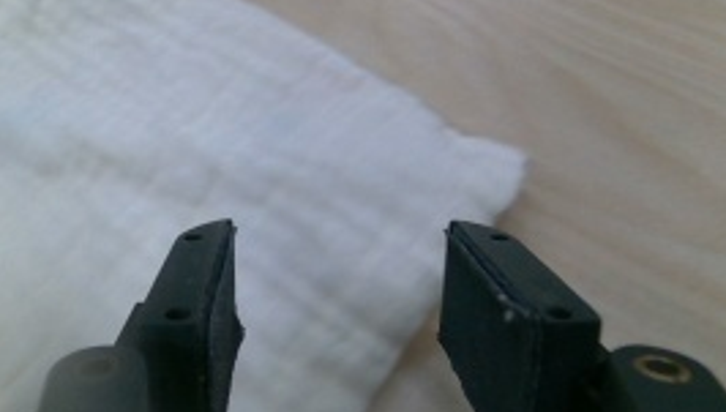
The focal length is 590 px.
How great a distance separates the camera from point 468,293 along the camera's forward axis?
0.092 meters

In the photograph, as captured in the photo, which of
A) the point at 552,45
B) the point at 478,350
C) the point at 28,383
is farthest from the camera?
the point at 552,45

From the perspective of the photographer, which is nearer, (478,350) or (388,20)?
(478,350)

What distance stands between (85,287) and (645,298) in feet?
0.422

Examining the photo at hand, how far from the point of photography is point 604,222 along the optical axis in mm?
143

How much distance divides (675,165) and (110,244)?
5.46 inches

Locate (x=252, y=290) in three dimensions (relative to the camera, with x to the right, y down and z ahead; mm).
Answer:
(-26, 20, 138)

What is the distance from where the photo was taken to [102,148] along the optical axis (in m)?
0.160

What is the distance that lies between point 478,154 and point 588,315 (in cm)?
8.3

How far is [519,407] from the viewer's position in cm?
7.7

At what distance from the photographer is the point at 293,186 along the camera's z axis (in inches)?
5.96

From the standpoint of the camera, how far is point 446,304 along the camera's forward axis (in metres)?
0.103

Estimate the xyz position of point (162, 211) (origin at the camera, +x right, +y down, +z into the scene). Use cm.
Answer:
(-5.2, 0.1, 15.0)

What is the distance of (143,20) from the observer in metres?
0.184

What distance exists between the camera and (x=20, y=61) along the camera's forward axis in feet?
0.587

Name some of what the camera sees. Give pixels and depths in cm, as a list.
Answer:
- cloth (66, 165): 15.8 cm

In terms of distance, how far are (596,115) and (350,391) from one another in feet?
0.302
